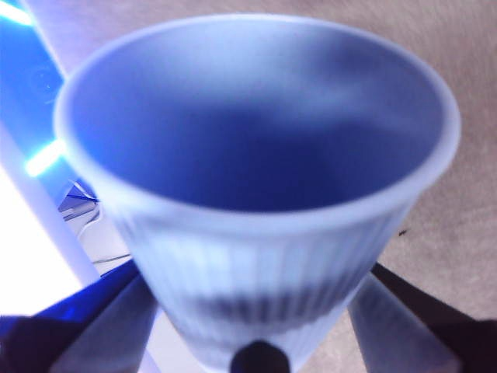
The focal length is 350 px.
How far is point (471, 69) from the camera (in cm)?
18.3
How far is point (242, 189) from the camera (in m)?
0.127
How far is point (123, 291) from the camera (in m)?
0.096
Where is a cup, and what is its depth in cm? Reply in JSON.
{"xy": [256, 151], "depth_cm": 12.0}
